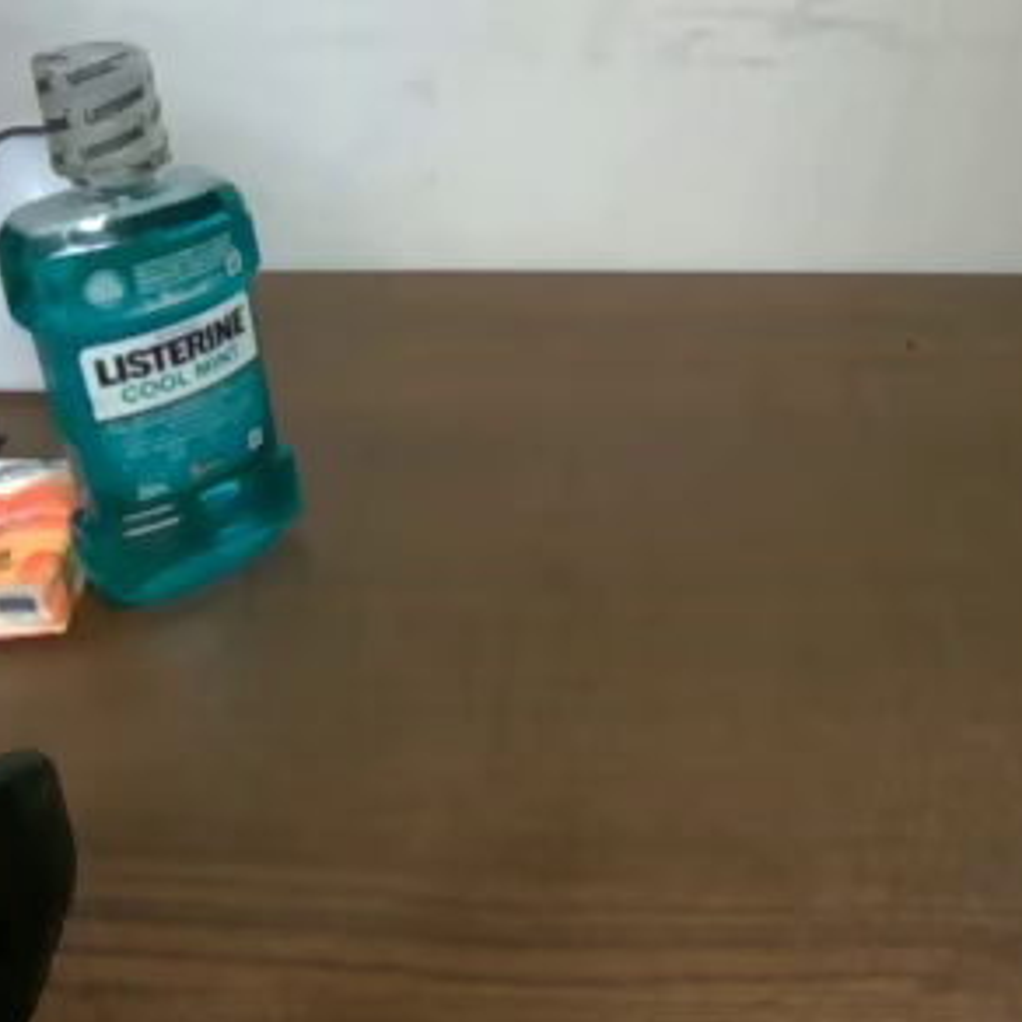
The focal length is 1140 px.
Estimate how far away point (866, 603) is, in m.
0.39
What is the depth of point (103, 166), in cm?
32.4
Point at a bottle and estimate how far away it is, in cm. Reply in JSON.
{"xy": [124, 257], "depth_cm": 33.0}
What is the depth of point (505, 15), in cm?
59.5
